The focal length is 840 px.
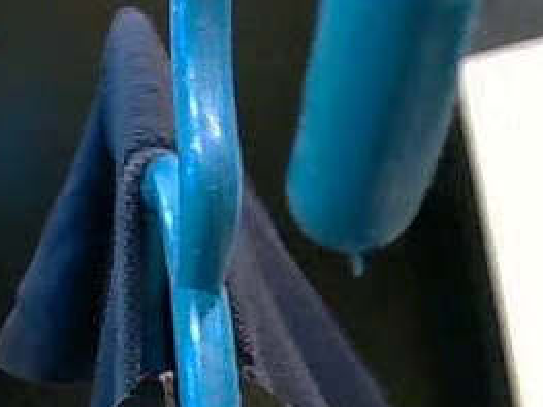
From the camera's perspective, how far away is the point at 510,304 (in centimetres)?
128.0

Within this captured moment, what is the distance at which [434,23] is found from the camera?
0.076 m

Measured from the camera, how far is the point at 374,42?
7.6 cm

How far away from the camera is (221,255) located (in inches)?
3.46

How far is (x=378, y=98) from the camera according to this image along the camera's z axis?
0.075 metres

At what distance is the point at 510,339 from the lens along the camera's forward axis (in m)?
1.279

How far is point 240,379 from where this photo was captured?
0.090 metres

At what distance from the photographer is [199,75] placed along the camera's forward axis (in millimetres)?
85
